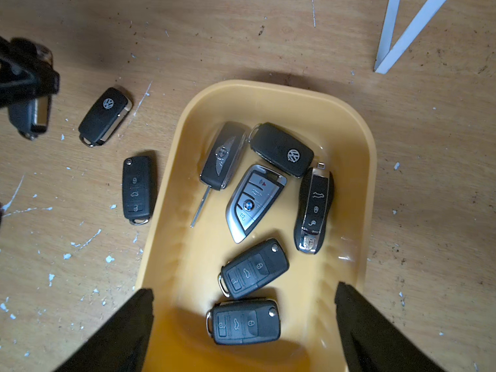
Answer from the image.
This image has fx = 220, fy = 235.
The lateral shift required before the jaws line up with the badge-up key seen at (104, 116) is 6 inches to the left.
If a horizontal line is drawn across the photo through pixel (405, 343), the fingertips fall above it.
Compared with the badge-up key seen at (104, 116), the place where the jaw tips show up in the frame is lower.
